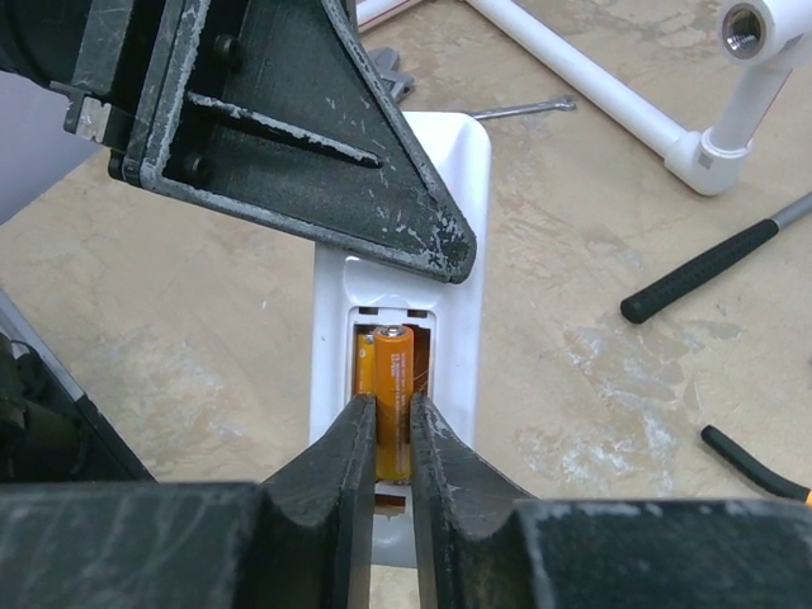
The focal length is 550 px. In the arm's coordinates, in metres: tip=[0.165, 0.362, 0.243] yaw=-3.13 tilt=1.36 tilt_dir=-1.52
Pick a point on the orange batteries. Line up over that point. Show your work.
Orange batteries: at (364, 368)
Going straight down, the gripper lands at: (393, 409)
Error right in the picture ≈ -0.008 m
Error up in the picture ≈ 0.011 m
Picture right, in the arm's axes = (cos(yaw), sin(yaw)) = (cos(-3.13), sin(-3.13)) = (-1.000, -0.012)
Picture up, in the arm's axes = (-sin(yaw), cos(yaw)) = (0.012, -1.000)
Move = error right × picture right + error up × picture up = -0.008 × (-1.000, -0.012) + 0.011 × (0.012, -1.000) = (0.008, -0.011) m
Goal = tip + move = (0.165, 0.362) + (0.008, -0.011) = (0.173, 0.351) m
Distance to move = √(0.008² + (-0.011)²) = 0.014 m
Lined up to begin with (within 0.02 m)? 0.014 < 0.02, so yes
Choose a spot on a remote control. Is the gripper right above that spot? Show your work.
Remote control: at (462, 166)
Going straight down, the gripper lands at: (393, 409)
Error right in the picture ≈ 0.025 m
Error up in the picture ≈ 0.056 m
Picture right, in the arm's axes = (cos(yaw), sin(yaw)) = (cos(-3.13), sin(-3.13)) = (-1.000, -0.012)
Picture up, in the arm's axes = (-sin(yaw), cos(yaw)) = (0.012, -1.000)
Move = error right × picture right + error up × picture up = 0.025 × (-1.000, -0.012) + 0.056 × (0.012, -1.000) = (-0.024, -0.056) m
Goal = tip + move = (0.165, 0.362) + (-0.024, -0.056) = (0.141, 0.306) m
Distance to move = √((-0.024)² + (-0.056)²) = 0.061 m
Lined up (within 0.02 m)? 0.061 ≥ 0.02, so no
